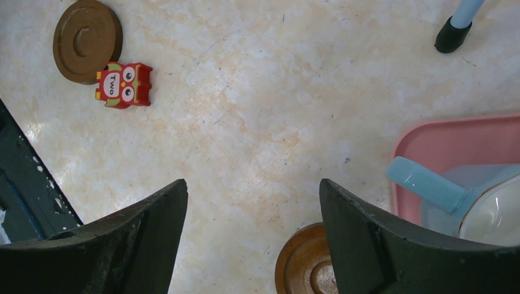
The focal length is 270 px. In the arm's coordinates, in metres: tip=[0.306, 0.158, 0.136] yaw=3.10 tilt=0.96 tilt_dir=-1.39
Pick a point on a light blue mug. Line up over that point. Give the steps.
Light blue mug: at (470, 196)
Spot straight below the gripper: (291, 176)
Gap right in the picture ≈ 0.109 m
Gap up in the picture ≈ -0.003 m
Picture right, in the arm's axes = (cos(yaw), sin(yaw)) = (cos(3.10), sin(3.10)) = (-0.999, 0.042)
Picture up, in the arm's axes = (-sin(yaw), cos(yaw)) = (-0.042, -0.999)
Move = gap right × picture right + gap up × picture up = 0.109 × (-0.999, 0.042) + (-0.003) × (-0.042, -0.999) = (-0.109, 0.008) m
New position = tip + move = (0.306, 0.158) + (-0.109, 0.008) = (0.197, 0.166) m
Length of the move = √((-0.109)² + 0.008²) = 0.109 m
Lined up already (within 0.02 m)? 0.109 ≥ 0.02, so no
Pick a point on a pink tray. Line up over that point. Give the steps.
Pink tray: at (448, 143)
Spot straight below the gripper: (291, 176)
Gap right in the picture ≈ 0.137 m
Gap up in the picture ≈ 0.031 m
Picture right, in the arm's axes = (cos(yaw), sin(yaw)) = (cos(3.10), sin(3.10)) = (-0.999, 0.042)
Picture up, in the arm's axes = (-sin(yaw), cos(yaw)) = (-0.042, -0.999)
Move = gap right × picture right + gap up × picture up = 0.137 × (-0.999, 0.042) + 0.031 × (-0.042, -0.999) = (-0.138, -0.025) m
New position = tip + move = (0.306, 0.158) + (-0.138, -0.025) = (0.168, 0.133) m
Length of the move = √((-0.138)² + (-0.025)²) = 0.140 m
Lined up already (within 0.02 m)? 0.140 ≥ 0.02, so no
